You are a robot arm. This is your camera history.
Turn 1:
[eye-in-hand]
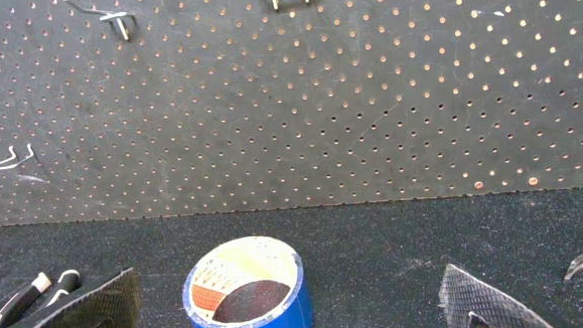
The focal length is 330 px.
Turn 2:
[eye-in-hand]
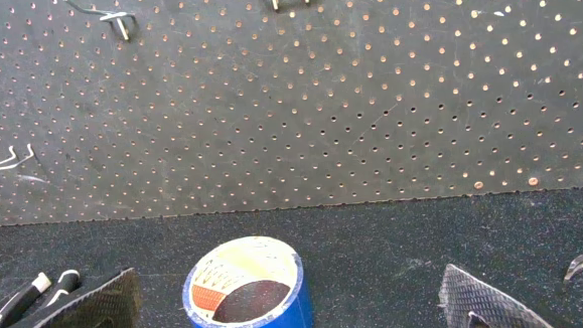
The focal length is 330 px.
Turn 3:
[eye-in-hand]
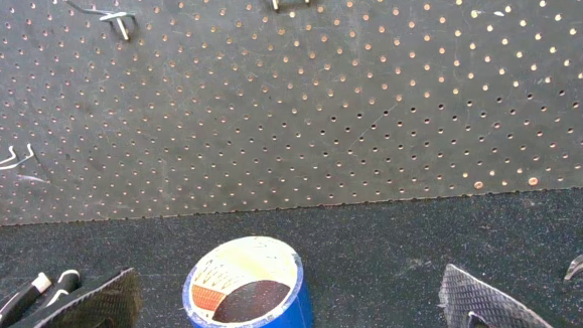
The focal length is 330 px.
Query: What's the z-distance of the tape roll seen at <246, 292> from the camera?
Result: It's 289 mm away.
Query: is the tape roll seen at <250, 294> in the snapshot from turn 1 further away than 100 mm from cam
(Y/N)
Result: Y
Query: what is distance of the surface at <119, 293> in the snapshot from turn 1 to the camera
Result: 85 mm from the camera.
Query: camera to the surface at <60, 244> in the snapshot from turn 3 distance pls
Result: 409 mm from the camera.
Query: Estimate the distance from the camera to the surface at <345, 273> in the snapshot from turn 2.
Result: I'd estimate 291 mm.
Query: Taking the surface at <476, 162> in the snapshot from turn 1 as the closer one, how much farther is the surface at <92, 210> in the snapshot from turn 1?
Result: Something like 106 mm.
